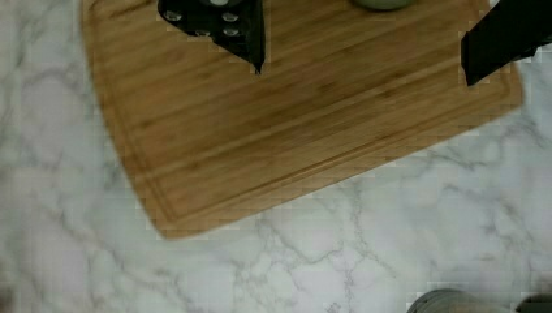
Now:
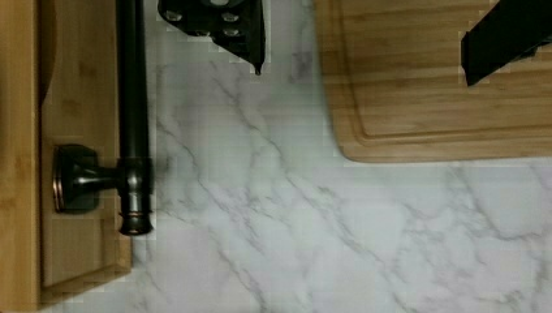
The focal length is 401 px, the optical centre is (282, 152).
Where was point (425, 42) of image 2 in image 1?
[203, 128]
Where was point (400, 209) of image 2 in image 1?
[226, 267]
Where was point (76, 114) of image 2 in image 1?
out of view
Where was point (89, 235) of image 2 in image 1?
out of view
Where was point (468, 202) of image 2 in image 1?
[277, 242]
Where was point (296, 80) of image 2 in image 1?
[111, 185]
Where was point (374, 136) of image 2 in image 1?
[184, 215]
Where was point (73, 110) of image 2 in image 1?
out of view
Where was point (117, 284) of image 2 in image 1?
out of view
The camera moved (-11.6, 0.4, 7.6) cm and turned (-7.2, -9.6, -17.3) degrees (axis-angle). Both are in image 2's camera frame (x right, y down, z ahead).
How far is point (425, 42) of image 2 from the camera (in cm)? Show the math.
In image 1: (203, 128)
Lens distortion: small
Without the rotation = (203, 128) rotated by (7.2, 9.6, 17.3) degrees = (288, 66)
Disparity in x = 288 − 425 = -137 px
Pixels from centre = 288 − 282 = 6 px
Depth = (focal length × move right − pixels from centre × move ahead) ÷ disparity = (401 × (-11.6) − 6 × 7.6) ÷ (-137) = (-4651.6 − 45.6) ÷ (-137) = -4697.2 ÷ (-137) = 34.3 cm
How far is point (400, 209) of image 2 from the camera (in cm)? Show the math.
In image 1: (226, 267)
Lens distortion: small
Without the rotation = (226, 267) rotated by (7.2, 9.6, 17.3) degrees = (270, 203)
Disparity in x = 270 − 400 = -130 px
Pixels from centre = 270 − 282 = -12 px
Depth = (focal length × move right − pixels from centre × move ahead) ÷ disparity = (401 × (-11.6) − (-12) × 7.6) ÷ (-130) = (-4651.6 − (-91.2)) ÷ (-130) = -4560.4 ÷ (-130) = 35.1 cm
